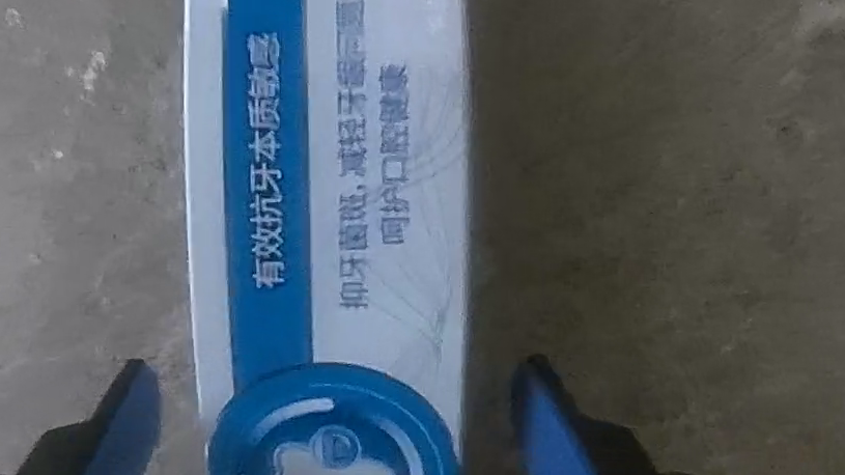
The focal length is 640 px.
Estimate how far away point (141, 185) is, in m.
0.126
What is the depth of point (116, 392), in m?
0.104
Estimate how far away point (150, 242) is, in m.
0.127
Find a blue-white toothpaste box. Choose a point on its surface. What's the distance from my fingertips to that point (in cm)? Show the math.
Where the fingertips would meet: pixel (337, 377), depth ≈ 13.1 cm
Blue-white toothpaste box: pixel (326, 16), depth ≈ 9.0 cm
Ahead = object depth - fingertip depth = 9.0 - 13.1 = -4.1 cm
Right of the fingertips ≈ -0.2 cm
Down from the fingertips ≈ -6.3 cm
Distance = √(ahead² + right² + down²) = √((-4.1)² + (-0.2)² + (-6.3)²) = 7.5 cm
